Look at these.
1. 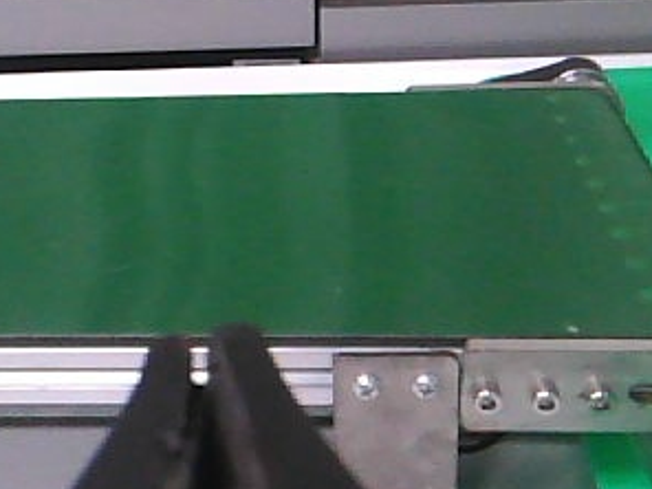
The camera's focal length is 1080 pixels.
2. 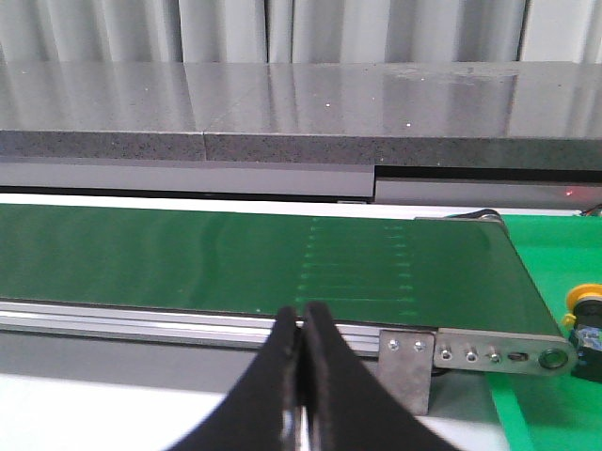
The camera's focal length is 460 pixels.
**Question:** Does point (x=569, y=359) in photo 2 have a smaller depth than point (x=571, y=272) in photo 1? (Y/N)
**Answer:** Y

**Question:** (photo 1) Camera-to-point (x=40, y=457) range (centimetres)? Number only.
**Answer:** 35.8

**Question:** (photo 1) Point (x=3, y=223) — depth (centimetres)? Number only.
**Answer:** 34.5

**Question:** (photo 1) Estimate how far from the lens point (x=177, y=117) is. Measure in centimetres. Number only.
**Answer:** 40.6

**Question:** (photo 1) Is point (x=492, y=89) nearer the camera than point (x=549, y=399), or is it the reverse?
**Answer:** point (x=549, y=399)

